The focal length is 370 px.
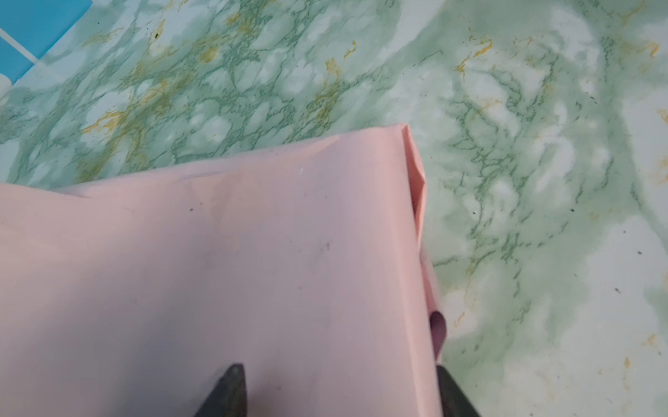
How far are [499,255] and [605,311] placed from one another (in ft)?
0.135

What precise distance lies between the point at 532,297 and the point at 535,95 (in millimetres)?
96

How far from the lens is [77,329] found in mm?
126

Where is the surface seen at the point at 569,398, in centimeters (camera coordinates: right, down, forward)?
(8.5, 6.3, 14.2)

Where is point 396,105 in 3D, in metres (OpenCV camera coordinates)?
(0.036, -0.055, 0.209)

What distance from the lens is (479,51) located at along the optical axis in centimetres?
20.7

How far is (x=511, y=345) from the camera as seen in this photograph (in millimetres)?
153

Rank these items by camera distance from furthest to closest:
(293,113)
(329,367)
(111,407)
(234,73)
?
(234,73) > (293,113) > (111,407) > (329,367)

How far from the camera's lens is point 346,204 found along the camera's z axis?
0.103 meters

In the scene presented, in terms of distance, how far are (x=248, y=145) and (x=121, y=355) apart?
132 mm

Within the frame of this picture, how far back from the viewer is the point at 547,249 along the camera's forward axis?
0.530ft

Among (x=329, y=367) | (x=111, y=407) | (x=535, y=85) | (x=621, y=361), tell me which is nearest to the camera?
(x=329, y=367)

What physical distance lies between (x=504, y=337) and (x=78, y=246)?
164mm

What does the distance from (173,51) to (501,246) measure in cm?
26.3

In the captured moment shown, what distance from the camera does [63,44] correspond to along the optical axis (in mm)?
327

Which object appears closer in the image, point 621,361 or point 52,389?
point 52,389

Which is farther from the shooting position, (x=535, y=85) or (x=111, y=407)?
(x=535, y=85)

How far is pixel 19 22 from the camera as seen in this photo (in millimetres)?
339

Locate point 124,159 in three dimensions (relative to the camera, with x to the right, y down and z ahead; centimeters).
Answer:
(-14.1, -3.2, 25.1)

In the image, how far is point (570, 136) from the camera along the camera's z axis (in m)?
0.176

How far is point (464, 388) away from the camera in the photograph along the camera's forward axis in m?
0.152

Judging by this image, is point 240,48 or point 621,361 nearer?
point 621,361

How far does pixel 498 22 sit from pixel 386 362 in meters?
0.201
